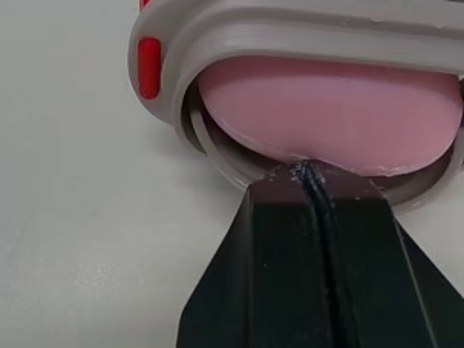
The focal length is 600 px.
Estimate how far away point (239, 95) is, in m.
0.10
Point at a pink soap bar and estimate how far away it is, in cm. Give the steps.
Location: (336, 111)
Edge pixels: (205, 105), (456, 129)
Span in pixels = sqrt((456 - 205)^2 + (129 - 105)^2) = 252 px
Actual span ≈ 4.5 cm
Depth = focal length * actual span / span in pixels = 600 * 4.5 / 252 = 10.7 cm
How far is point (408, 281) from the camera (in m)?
0.06
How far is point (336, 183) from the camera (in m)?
0.08
